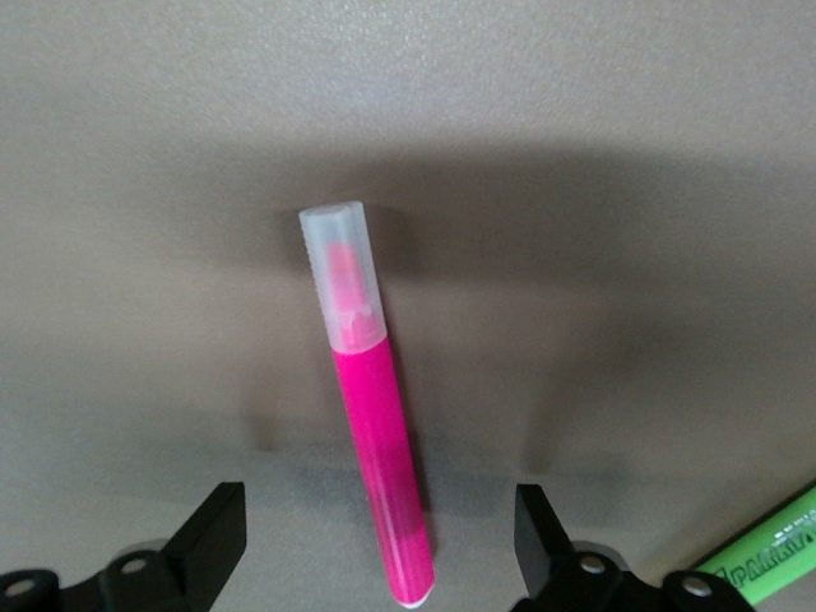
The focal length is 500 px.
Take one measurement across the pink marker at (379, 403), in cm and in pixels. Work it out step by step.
Real size ≈ 1.5 cm
Edges: (346, 411), (399, 400)
Size in the image = sqrt((399 - 346)^2 + (411 - 400)^2) = 54 px
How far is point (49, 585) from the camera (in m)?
0.098
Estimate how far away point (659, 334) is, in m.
0.128
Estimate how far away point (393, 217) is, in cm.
12.0
